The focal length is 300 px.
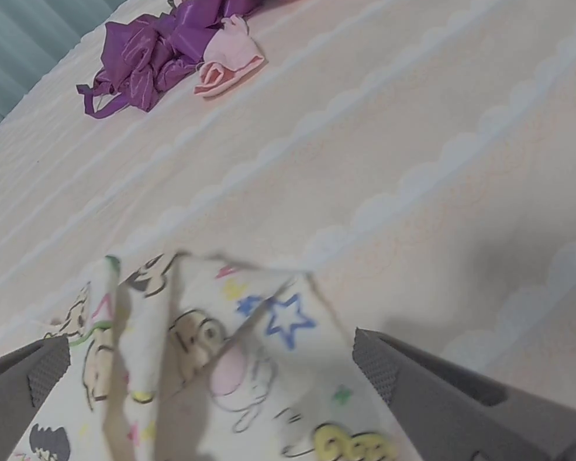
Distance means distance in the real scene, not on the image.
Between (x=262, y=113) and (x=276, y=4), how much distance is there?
0.188 meters

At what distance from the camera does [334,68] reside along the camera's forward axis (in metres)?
0.211

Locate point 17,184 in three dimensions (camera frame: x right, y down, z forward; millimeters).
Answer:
(-446, -66, 369)

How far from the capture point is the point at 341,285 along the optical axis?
0.479ft

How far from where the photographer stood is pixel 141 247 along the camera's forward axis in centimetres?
19.9

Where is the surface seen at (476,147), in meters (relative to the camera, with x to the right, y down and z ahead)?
(0.100, -0.039, 0.149)

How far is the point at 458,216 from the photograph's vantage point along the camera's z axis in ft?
0.458

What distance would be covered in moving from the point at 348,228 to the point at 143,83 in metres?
0.265

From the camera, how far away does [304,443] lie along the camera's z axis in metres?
0.118

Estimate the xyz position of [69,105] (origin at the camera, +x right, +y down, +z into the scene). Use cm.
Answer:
(-40.1, -23.2, 43.6)

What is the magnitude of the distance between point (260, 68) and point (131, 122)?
15.9 cm

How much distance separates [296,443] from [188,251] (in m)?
0.121

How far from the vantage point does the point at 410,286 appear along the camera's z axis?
0.135 metres

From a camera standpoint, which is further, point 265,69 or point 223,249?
point 265,69

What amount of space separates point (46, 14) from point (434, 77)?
1.486 m

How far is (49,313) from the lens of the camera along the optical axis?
0.660 ft

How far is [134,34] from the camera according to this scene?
25.6 cm

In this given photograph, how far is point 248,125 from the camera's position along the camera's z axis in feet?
0.707

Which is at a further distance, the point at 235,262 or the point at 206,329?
the point at 235,262

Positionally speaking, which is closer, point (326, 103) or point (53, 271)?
point (326, 103)

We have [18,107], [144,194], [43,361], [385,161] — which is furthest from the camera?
[18,107]

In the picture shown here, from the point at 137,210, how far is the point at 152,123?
4.27 inches

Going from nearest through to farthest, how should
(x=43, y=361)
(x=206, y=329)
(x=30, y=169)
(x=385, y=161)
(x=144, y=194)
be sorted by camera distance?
(x=43, y=361), (x=206, y=329), (x=385, y=161), (x=144, y=194), (x=30, y=169)
